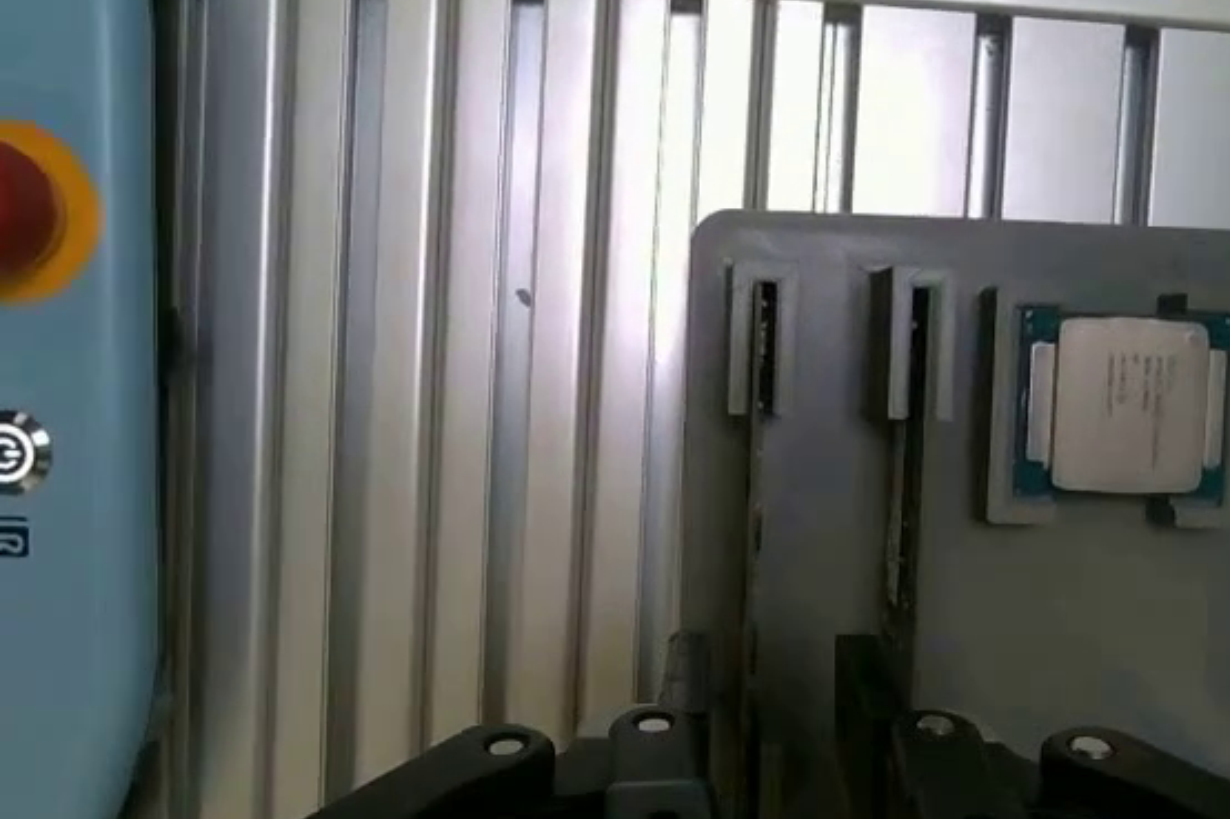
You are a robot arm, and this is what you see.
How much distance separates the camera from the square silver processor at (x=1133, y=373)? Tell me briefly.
The square silver processor at (x=1133, y=373) lies at roughly 21.0 cm from the camera.
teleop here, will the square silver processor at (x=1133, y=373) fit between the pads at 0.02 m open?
no
